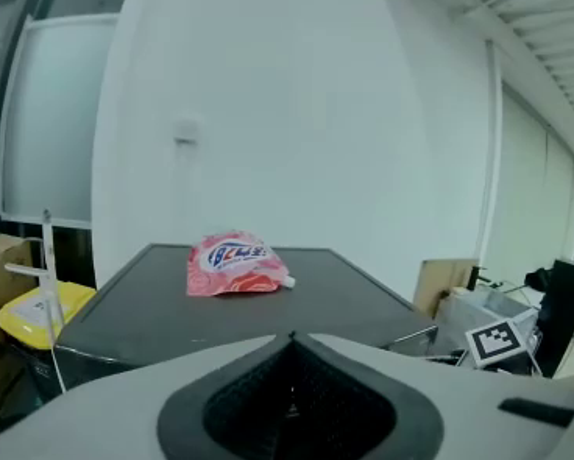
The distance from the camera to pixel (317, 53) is 90.0cm.
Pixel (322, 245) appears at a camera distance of 110.9cm.
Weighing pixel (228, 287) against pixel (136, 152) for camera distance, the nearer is pixel (228, 287).
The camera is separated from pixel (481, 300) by 135.1cm.
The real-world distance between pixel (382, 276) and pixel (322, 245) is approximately 44.3cm.
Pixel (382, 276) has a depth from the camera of 126.3cm.
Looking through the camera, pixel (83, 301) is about 74.2cm away.
